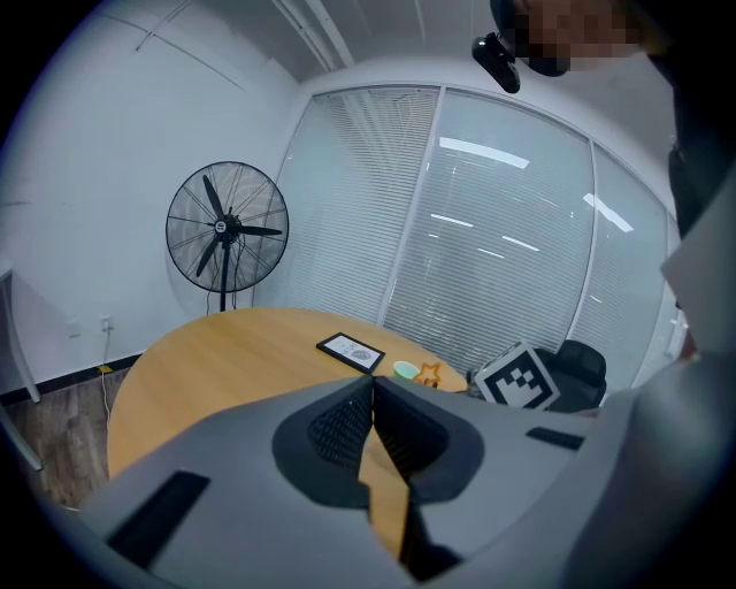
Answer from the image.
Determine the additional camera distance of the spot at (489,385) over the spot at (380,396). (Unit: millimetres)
37
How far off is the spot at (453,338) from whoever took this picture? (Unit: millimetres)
864
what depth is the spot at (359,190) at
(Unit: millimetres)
948
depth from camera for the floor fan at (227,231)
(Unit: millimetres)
795
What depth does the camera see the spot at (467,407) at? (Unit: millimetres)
62
